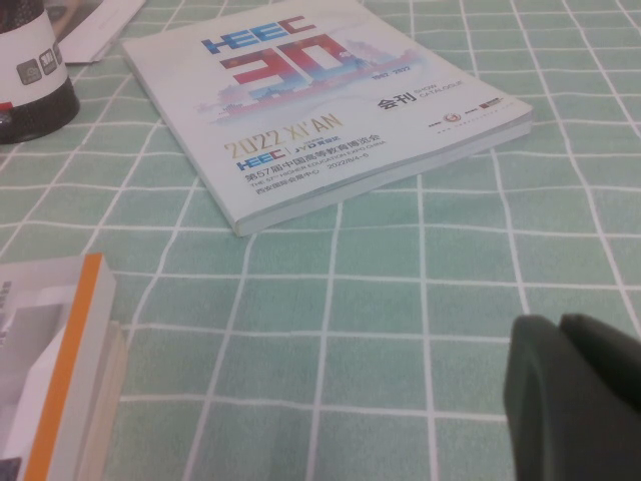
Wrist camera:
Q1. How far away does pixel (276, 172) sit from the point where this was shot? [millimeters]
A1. 384 mm

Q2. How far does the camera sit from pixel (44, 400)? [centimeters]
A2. 22.6 cm

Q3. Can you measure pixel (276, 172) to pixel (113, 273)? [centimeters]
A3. 11.7 cm

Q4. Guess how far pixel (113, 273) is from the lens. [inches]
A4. 13.4 in

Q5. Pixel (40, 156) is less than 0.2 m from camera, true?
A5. no

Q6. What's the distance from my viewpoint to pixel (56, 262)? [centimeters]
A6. 28.3 cm

